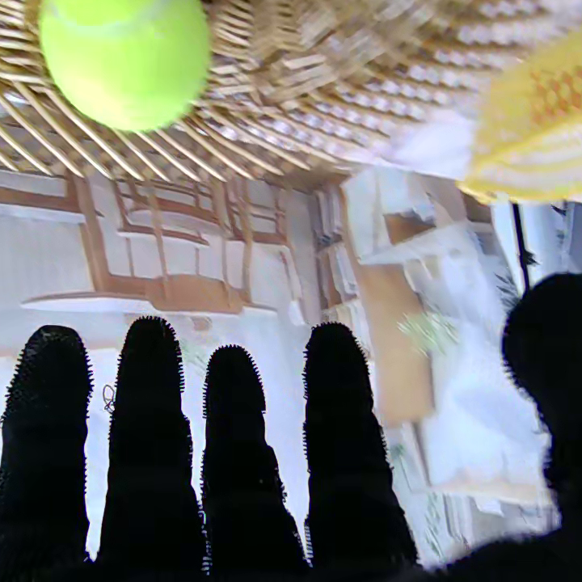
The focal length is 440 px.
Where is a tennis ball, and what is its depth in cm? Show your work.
Position in the image: (126, 49)
Edge pixels: (47, 65), (208, 65)
Size in the image = 208 - 47 = 161 px
Real size: about 6.8 cm
Depth = focal length * real size / size in the image = 440 * 6.8 / 161 = 18.6 cm
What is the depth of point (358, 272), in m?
0.952
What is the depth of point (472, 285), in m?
1.083
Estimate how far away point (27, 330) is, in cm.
49.3
